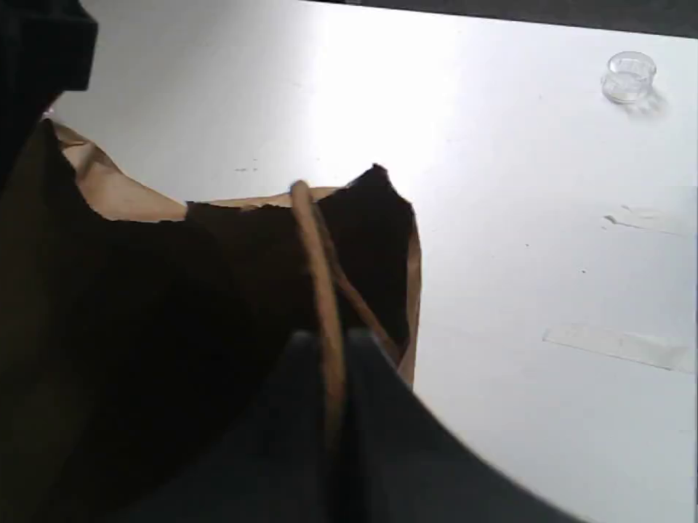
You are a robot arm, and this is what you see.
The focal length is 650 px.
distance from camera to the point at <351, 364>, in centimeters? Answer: 10.3 cm
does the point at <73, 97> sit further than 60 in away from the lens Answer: no
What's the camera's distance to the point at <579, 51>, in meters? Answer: 0.629 m
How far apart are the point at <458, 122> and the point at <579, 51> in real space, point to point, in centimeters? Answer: 14.6 cm
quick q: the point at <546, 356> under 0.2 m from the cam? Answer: no
